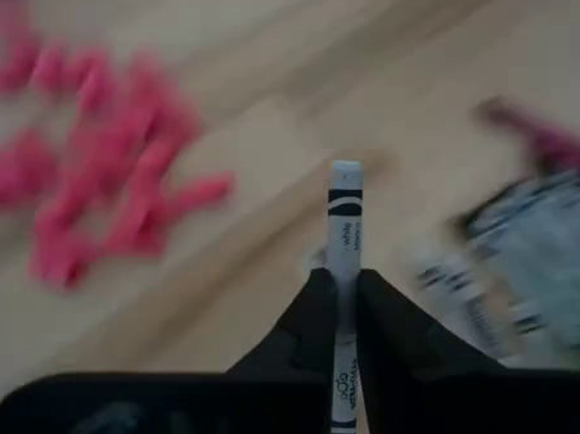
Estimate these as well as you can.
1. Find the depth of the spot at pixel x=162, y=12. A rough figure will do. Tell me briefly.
The spot at pixel x=162, y=12 sits about 204 mm away.
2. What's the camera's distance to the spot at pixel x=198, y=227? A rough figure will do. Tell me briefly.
Roughly 187 mm.
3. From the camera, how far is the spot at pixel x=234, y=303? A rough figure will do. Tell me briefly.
Somewhere near 183 mm.
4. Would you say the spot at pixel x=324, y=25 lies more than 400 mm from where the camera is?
No.
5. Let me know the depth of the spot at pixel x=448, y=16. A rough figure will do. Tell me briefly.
About 211 mm.
